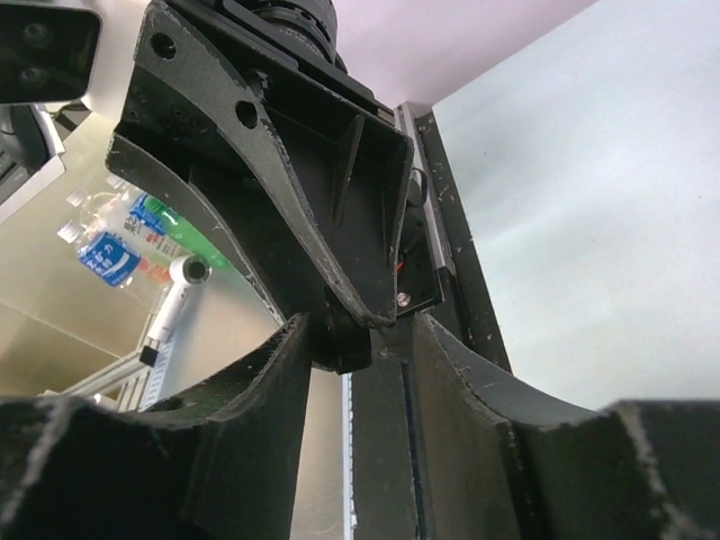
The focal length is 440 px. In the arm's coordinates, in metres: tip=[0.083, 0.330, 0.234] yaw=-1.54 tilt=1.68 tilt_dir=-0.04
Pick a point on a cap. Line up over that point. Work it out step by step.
Cap: pixel (343, 338)
Spot straight below the gripper: (361, 322)
Gap right in the image: about -0.007 m
Gap up in the image: about -0.003 m
Image right, in the arm's axes = (cos(yaw), sin(yaw)) = (cos(-1.54), sin(-1.54)) = (0.031, -1.000)
Image up, in the arm's axes = (-sin(yaw), cos(yaw)) = (1.000, 0.031)
Move = gap right * image right + gap up * image up = -0.007 * (0.031, -1.000) + (-0.003) * (1.000, 0.031) = (-0.003, 0.007) m
Target = tip + move = (0.083, 0.330) + (-0.003, 0.007) = (0.080, 0.337) m
Distance to move = sqrt((-0.003)^2 + 0.007^2) = 0.008 m
Lined up to begin with (within 0.02 m)? 0.008 < 0.02, so yes
